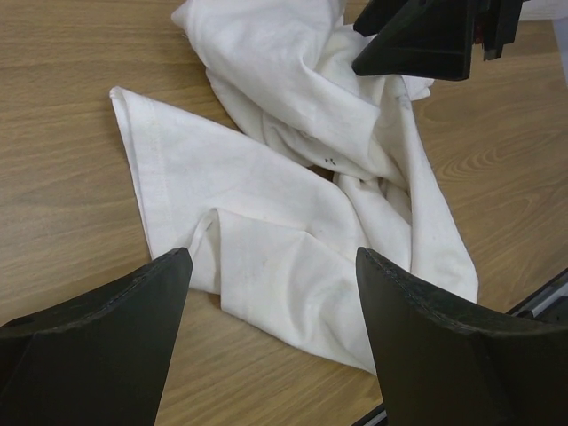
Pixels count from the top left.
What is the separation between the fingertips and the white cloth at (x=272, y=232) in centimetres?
About 10.9 centimetres from the white cloth at (x=272, y=232).
